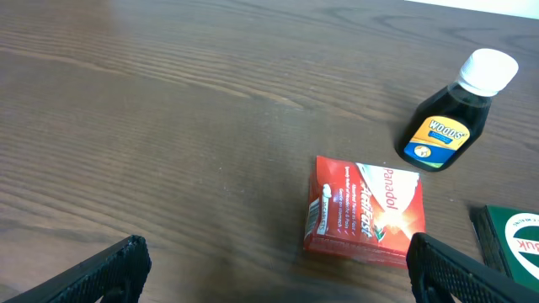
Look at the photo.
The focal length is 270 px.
**Could you tell me how far to the left or right the bottle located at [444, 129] is from the fingers?**
Right by 14.2 cm

**Is the gripper pointing at the red Panadol box located at [365, 215] tightly enough, meaning within 3.7 cm?**
No

**How far is the dark green box located at [506, 225] from where the fingertips are?**
21.1 cm

**Going 5.5 cm along the direction the fingers point: short of the bottle still?**
Yes

